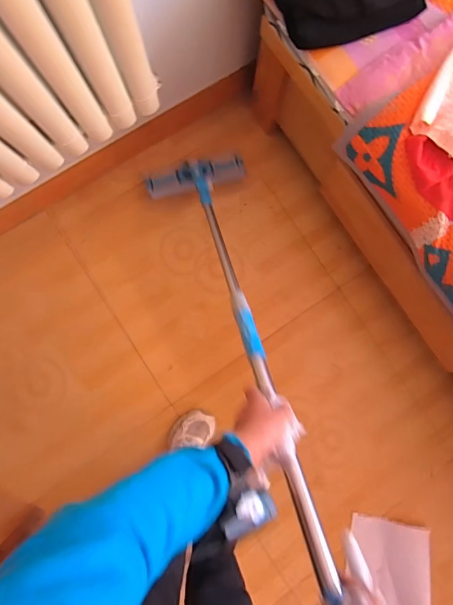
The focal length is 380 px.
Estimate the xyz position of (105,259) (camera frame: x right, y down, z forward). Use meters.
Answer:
(-0.359, -0.136, 1.151)

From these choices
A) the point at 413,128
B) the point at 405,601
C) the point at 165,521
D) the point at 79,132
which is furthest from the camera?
the point at 405,601

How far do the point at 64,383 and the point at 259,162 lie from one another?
0.88 m

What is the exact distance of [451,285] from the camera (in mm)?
734

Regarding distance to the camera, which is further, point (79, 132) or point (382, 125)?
point (79, 132)

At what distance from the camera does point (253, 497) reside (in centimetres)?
43.4

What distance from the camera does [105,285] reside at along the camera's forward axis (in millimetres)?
1153

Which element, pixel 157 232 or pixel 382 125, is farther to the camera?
pixel 157 232

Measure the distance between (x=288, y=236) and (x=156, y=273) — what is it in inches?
16.50

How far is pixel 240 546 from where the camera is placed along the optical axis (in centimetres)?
115.2

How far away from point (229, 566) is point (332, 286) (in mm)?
742

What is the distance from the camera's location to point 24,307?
1169 mm

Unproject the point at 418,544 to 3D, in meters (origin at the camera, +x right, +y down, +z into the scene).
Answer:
(0.525, 0.649, 1.086)

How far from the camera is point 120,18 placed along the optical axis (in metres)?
0.56

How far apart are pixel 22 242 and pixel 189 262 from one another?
49.1cm

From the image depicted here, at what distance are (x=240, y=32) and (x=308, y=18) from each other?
0.41 meters

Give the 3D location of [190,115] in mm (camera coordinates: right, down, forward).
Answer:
(-108, -570, 1112)

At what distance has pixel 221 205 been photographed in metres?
1.13

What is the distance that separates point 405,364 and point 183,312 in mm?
672

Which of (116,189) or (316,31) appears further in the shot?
(116,189)

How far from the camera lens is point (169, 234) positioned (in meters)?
1.16

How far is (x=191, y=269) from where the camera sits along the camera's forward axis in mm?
1164

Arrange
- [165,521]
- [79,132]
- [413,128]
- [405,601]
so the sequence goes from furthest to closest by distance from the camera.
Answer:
[405,601] > [79,132] > [413,128] > [165,521]
